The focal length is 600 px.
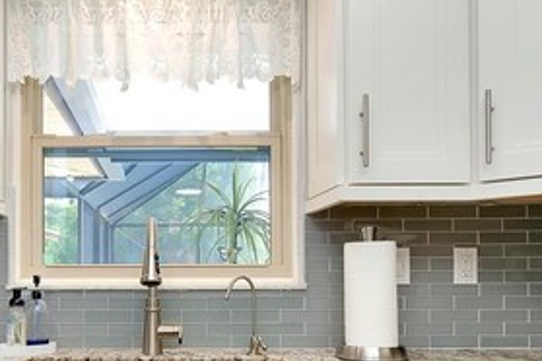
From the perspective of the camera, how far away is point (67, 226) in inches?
81.6

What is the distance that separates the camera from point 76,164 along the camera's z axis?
6.90 ft

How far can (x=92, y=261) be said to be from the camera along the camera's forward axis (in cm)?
206

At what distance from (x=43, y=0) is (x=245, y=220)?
1044 mm

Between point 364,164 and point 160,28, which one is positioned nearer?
point 364,164

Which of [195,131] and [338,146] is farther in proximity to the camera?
[195,131]

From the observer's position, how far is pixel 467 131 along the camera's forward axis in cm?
185

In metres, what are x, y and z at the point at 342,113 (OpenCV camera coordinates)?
(0.19, -0.18, 1.80)

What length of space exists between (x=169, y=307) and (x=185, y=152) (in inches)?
22.3

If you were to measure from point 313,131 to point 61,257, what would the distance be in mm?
982

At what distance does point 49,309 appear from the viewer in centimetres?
192

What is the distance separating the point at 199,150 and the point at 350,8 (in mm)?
700

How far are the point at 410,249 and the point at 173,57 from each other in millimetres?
1044

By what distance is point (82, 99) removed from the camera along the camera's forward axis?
83.1 inches

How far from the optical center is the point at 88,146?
2.10 metres

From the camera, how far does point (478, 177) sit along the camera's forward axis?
6.04 feet

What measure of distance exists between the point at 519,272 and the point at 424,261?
316 millimetres

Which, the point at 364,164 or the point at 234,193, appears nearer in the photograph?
the point at 364,164

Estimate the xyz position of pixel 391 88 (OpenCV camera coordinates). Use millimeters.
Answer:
(319, -251, 1823)

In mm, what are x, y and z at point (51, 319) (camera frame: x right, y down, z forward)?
(-749, 473, 1913)

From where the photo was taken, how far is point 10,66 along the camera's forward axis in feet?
6.56
